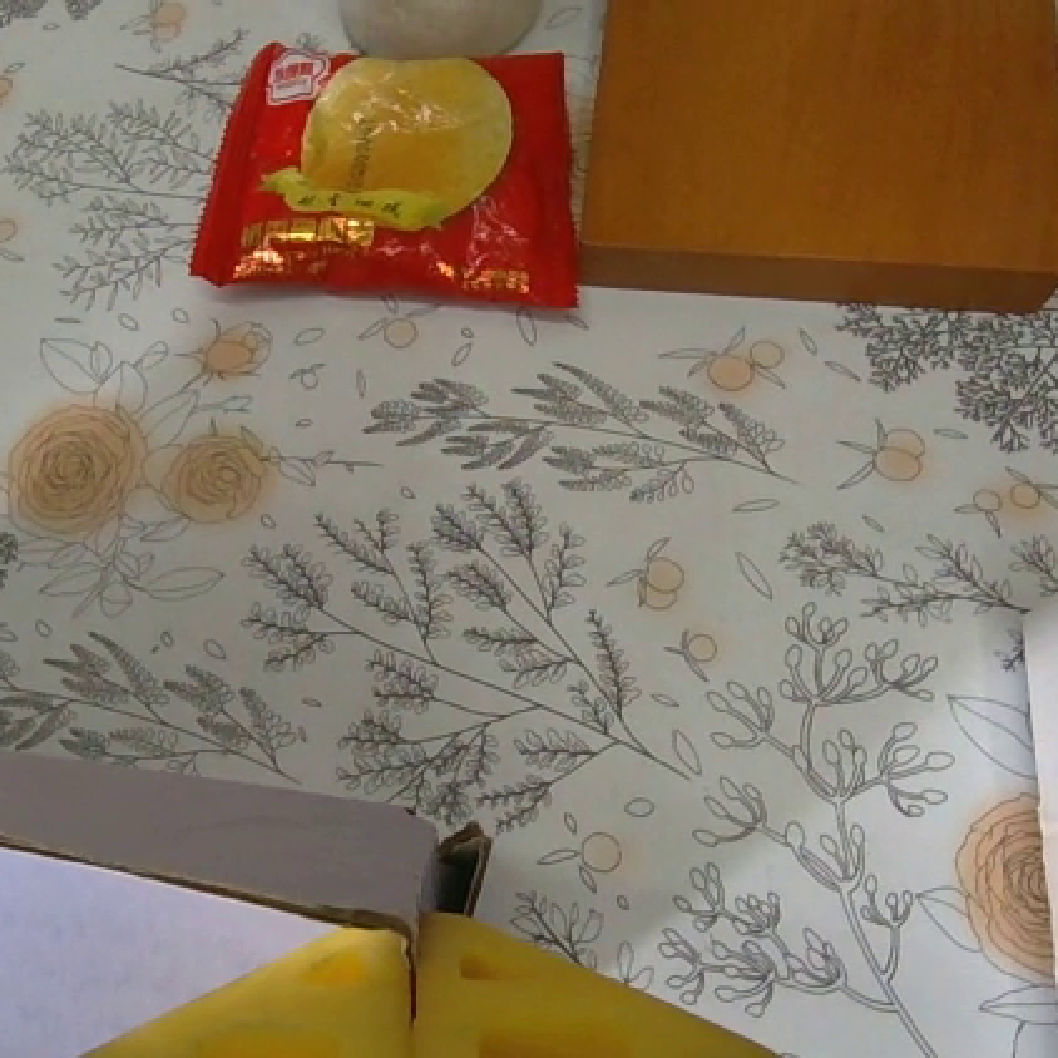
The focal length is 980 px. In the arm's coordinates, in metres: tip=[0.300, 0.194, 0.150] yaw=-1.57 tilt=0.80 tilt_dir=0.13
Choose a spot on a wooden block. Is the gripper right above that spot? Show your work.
Wooden block: pixel (823, 139)
Going straight down, the gripper lands at: (484, 964)
Gap right in the image ≈ 0.101 m
Gap up in the image ≈ 0.203 m
Image right, in the arm's axes = (cos(yaw), sin(yaw)) = (cos(-1.57), sin(-1.57)) = (0.001, -1.000)
Image up, in the arm's axes = (-sin(yaw), cos(yaw)) = (1.000, 0.001)
Move = gap right × image right + gap up × image up = 0.101 × (0.001, -1.000) + 0.203 × (1.000, 0.001) = (0.203, -0.101) m
Goal = tip + move = (0.300, 0.194) + (0.203, -0.101) = (0.503, 0.093) m
Length of the move = √(0.203² + (-0.101)²) = 0.227 m
Lined up (within 0.02 m)? 0.227 ≥ 0.02, so no
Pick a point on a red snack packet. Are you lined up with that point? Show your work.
Red snack packet: pixel (389, 174)
Going straight down, the gripper lands at: (484, 964)
Gap right in the image ≈ -0.015 m
Gap up in the image ≈ 0.207 m
Image right, in the arm's axes = (cos(yaw), sin(yaw)) = (cos(-1.57), sin(-1.57)) = (0.001, -1.000)
Image up, in the arm's axes = (-sin(yaw), cos(yaw)) = (1.000, 0.001)
Move = gap right × image right + gap up × image up = -0.015 × (0.001, -1.000) + 0.207 × (1.000, 0.001) = (0.207, 0.015) m
Goal = tip + move = (0.300, 0.194) + (0.207, 0.015) = (0.507, 0.209) m
Length of the move = √(0.207² + 0.015²) = 0.208 m
Lined up (within 0.02 m)? 0.208 ≥ 0.02, so no
